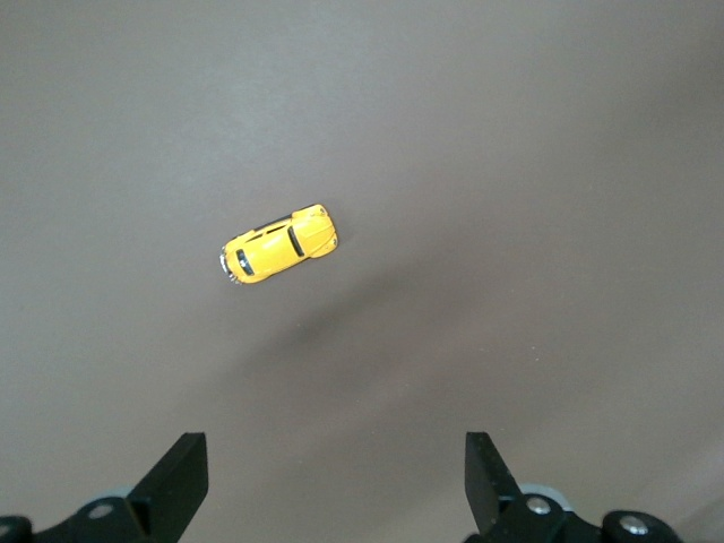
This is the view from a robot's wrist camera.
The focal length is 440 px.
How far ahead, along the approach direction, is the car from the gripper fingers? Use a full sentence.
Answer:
Depth-wise, along the approach, the car lies in front of the fingers by 23.4 cm.
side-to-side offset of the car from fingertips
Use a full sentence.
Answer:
The lateral offset of the car from the gripper fingertips is 6.5 cm left.
